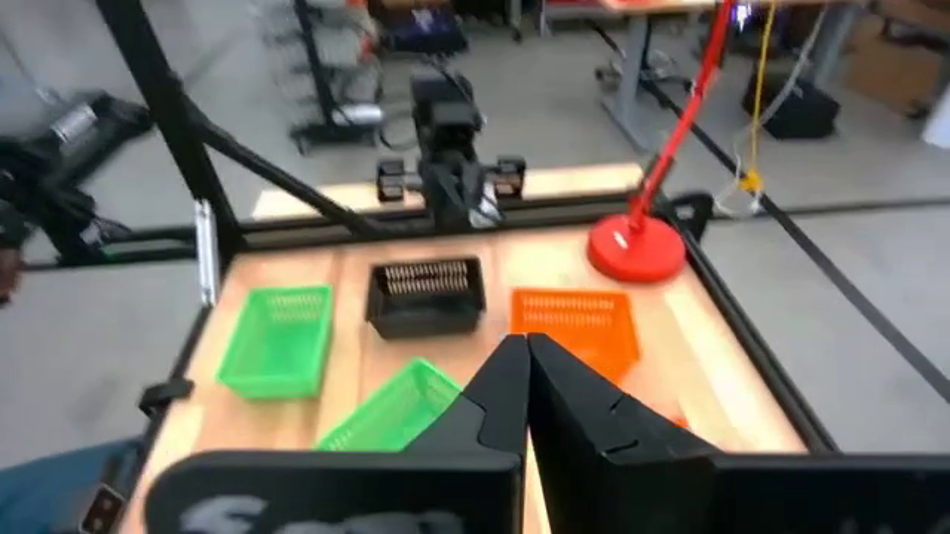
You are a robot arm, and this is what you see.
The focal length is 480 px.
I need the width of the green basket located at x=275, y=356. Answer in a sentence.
The green basket located at x=275, y=356 is approximately 11.7 centimeters in width.
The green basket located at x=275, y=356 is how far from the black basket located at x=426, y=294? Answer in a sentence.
The distance of the black basket located at x=426, y=294 from the green basket located at x=275, y=356 is about 21.8 centimeters.
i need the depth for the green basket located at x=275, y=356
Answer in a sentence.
The camera sees the green basket located at x=275, y=356 at a depth of 62.5 centimeters.
